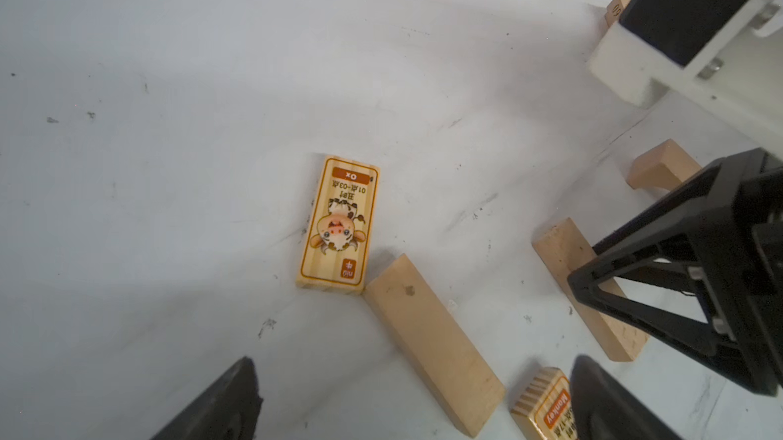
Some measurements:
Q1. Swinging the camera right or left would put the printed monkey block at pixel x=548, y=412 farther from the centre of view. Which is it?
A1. Left

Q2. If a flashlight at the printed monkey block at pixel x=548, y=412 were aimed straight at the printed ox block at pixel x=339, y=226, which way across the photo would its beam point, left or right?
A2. Left

